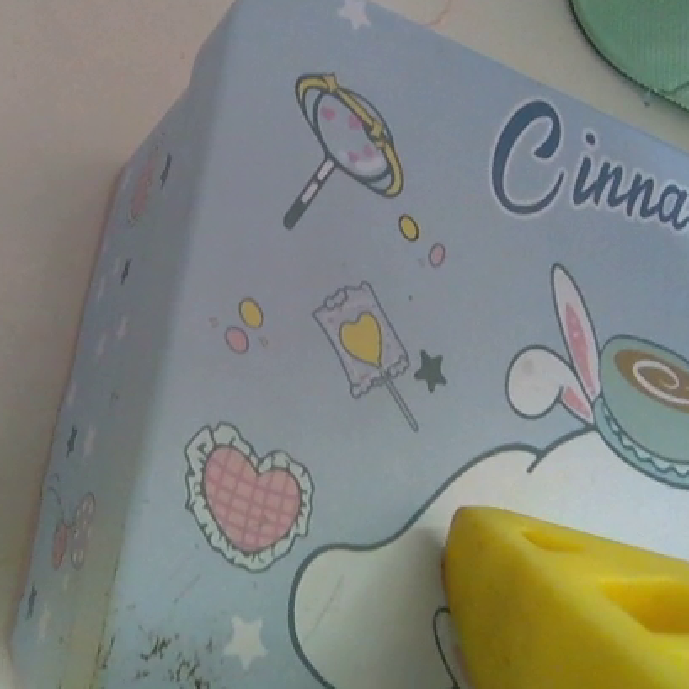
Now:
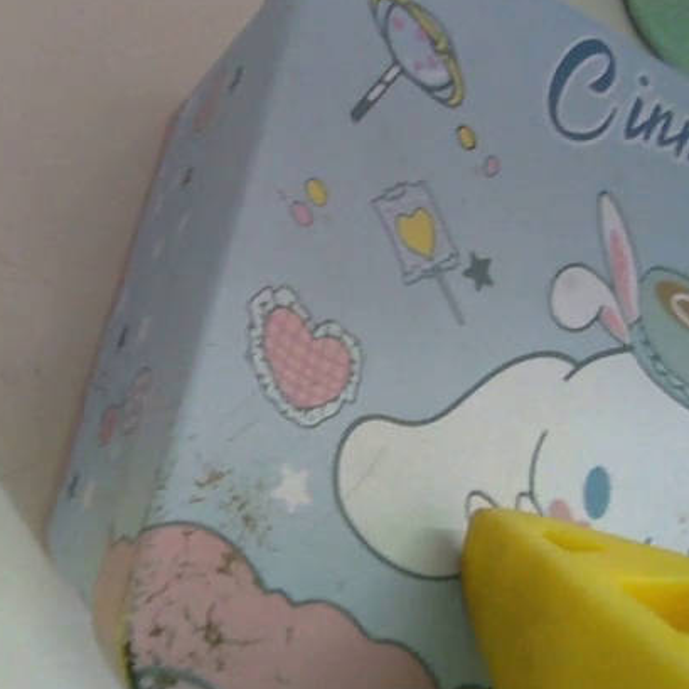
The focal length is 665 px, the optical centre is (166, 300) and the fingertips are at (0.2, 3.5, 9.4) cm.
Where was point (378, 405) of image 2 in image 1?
[332, 533]
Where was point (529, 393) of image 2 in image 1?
[492, 492]
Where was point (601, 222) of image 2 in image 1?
[555, 298]
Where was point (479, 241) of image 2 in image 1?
[429, 338]
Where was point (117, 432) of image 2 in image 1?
[67, 558]
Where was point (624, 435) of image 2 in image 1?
[596, 518]
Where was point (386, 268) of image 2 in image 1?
[332, 383]
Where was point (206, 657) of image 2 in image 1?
out of view
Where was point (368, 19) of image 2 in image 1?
[296, 113]
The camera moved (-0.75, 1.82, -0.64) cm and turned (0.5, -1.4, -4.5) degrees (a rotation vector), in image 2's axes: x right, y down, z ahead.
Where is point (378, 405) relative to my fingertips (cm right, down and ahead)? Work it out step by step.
Same point in image 1: (332, 533)
Lens distortion: small
Without the rotation = (332, 533) rotated by (-0.5, 1.4, 4.5) degrees = (331, 554)
Disparity in y = 554 - 405 = 149 px
Pixels from centre = 554 - 300 = 254 px
Depth = (focal length * move down - pixels from centre * move ahead) / disparity = (665 * 1.82 - 254 * (-0.64)) / 149 = (1210.3 - (-162.56)) / 149 = 1372.86 / 149 = 9.2 cm
Right of the camera = (x - centre x) * depth / focal length = (378 - 166) * 9.2 / 665 = 2.9 cm
Down from the camera = (y - centre y) * depth / focal length = (405 - 300) * 9.2 / 665 = 1.5 cm
Offset = (right, down, depth) - fingertips = (2.9, 1.5, 9.2) - (0.2, 3.5, 9.4) = (2.7, -2.0, -0.2) cm
Would the fingertips close on that exact spot? no
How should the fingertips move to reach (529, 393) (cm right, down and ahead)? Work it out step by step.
Same point in image 1: (492, 492)
Lens distortion: small
Without the rotation = (492, 492) rotated by (-0.5, 1.4, 4.5) degrees = (497, 527)
Disparity in y = 527 - 393 = 134 px
Pixels from centre = 527 - 300 = 227 px
Depth = (focal length * move down - pixels from centre * move ahead) / disparity = (665 * 1.82 - 227 * (-0.64)) / 134 = (1210.3 - (-145.28)) / 134 = 1355.58 / 134 = 10.1 cm
Right of the camera = (x - centre x) * depth / focal length = (529 - 166) * 10.1 / 665 = 5.5 cm
Down from the camera = (y - centre y) * depth / focal length = (393 - 300) * 10.1 / 665 = 1.4 cm
Offset = (right, down, depth) - fingertips = (5.5, 1.4, 10.1) - (0.2, 3.5, 9.4) = (5.3, -2.1, 0.7) cm
Would the fingertips close on that exact spot? no
